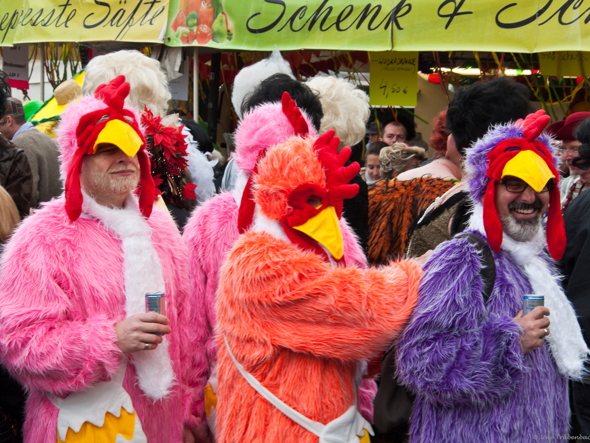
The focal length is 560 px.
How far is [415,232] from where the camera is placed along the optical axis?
8.70ft

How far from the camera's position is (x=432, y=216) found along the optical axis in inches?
102

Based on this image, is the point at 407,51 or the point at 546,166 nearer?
the point at 546,166

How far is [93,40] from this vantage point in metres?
6.15

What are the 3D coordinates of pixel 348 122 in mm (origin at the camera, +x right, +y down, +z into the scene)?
(319, -593, 3345)

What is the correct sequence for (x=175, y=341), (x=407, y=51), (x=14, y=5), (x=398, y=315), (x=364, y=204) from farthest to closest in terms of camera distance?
1. (x=14, y=5)
2. (x=407, y=51)
3. (x=364, y=204)
4. (x=175, y=341)
5. (x=398, y=315)

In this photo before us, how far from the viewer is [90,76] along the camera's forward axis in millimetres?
3669

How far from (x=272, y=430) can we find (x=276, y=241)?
62 cm

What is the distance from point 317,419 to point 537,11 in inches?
168

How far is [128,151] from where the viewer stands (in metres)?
2.04

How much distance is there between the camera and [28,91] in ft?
38.3

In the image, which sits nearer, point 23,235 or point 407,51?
point 23,235

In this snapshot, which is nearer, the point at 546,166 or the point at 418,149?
the point at 546,166

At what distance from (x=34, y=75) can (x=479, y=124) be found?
10636 millimetres

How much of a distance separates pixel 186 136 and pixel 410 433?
227cm

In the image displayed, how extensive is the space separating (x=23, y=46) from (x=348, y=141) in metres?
6.57

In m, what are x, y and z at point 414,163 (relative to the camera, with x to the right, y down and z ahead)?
(1.16, -0.56, 5.40)

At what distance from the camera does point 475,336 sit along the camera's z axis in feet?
6.14

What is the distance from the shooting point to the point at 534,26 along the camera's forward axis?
188 inches

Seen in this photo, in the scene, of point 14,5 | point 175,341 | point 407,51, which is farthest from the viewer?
point 14,5

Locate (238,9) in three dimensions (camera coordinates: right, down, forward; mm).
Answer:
(-573, -2157, 5693)

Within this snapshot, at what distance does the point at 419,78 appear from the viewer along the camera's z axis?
28.1ft

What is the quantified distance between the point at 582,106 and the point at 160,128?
5.18 meters
